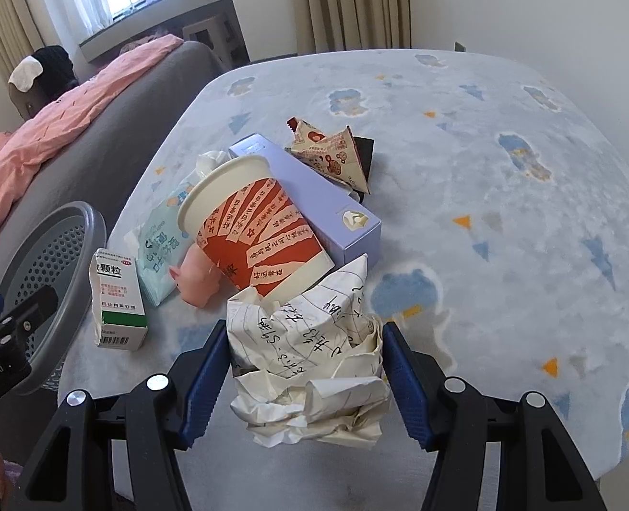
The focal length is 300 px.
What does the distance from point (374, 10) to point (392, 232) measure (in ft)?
5.717

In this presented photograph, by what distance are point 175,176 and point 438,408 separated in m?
0.338

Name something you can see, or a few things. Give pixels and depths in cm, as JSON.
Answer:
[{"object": "red paper cup", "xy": [254, 228], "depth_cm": 15.2}, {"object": "lilac box", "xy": [331, 209], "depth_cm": 18.2}, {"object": "crumpled paper ball", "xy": [312, 362], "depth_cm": 9.4}, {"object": "worktop", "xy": [523, 199], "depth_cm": 21.8}]

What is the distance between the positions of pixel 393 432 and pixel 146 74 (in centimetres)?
94.9

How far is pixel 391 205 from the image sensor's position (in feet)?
0.772

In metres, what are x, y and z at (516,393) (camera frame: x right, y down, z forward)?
(0.126, 0.086, 0.136)

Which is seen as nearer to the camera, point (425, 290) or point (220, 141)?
point (425, 290)

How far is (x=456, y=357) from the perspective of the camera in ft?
0.522

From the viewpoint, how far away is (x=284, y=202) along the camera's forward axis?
6.54 inches

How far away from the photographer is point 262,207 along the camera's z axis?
6.15 inches

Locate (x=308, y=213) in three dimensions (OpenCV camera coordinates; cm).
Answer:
(-0.4, -2.6, 18.3)

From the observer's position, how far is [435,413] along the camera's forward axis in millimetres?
66

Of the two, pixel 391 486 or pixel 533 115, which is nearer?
pixel 391 486

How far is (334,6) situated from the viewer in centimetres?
123.8

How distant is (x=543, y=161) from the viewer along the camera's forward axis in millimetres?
244

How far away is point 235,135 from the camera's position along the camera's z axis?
0.338 meters

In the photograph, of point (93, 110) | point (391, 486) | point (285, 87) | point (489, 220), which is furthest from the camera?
point (93, 110)

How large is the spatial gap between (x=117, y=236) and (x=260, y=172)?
0.211 metres
